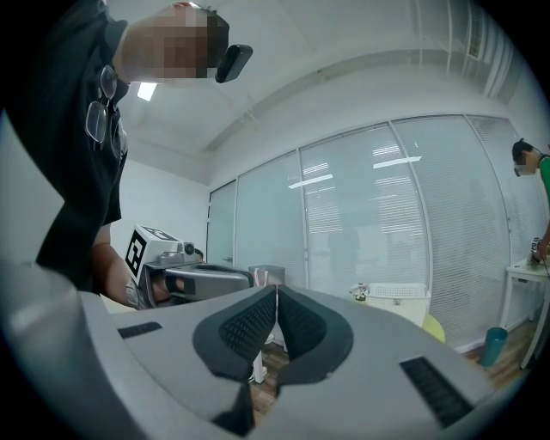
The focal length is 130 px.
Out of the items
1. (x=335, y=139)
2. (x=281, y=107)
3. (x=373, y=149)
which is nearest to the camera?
(x=373, y=149)

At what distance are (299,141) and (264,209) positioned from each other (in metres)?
0.949

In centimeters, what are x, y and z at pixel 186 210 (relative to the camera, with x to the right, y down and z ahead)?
(-166.0, -13.9, 212.3)

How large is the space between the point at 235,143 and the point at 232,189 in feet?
3.346

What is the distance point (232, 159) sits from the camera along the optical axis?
219.9 cm

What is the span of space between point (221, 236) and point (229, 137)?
6.858 feet

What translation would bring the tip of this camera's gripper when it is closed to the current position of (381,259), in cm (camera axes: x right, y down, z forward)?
(87.0, 27.8, 75.4)

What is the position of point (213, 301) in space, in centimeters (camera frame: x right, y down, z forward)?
(-4.1, 5.4, 7.2)

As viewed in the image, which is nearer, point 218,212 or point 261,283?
point 261,283

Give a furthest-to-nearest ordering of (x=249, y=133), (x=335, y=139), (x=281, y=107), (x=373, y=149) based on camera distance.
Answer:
1. (x=249, y=133)
2. (x=281, y=107)
3. (x=335, y=139)
4. (x=373, y=149)

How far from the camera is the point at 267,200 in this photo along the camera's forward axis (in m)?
1.585

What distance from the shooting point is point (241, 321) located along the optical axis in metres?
0.064

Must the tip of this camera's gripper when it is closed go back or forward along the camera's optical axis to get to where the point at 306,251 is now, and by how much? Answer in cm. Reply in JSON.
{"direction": "forward", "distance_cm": 110.7}

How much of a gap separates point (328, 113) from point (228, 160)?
186.0 centimetres

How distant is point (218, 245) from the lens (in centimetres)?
204.8

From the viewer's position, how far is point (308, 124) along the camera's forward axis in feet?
4.588

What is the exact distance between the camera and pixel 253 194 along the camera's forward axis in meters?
1.747

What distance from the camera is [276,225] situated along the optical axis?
145.7 cm

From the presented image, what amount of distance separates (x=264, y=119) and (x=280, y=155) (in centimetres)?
97.4

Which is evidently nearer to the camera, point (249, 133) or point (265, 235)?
point (265, 235)

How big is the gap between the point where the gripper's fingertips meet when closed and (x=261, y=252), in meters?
1.459

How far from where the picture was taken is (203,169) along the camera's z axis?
248.0cm

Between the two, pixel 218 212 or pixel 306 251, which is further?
pixel 218 212

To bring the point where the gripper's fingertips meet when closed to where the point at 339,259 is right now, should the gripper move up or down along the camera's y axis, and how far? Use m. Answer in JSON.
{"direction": "down", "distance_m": 0.305}

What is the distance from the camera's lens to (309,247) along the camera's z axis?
1.213m

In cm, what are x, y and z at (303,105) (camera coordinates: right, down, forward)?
(39.7, -161.3, 148.4)

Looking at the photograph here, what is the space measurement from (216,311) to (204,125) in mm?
2938
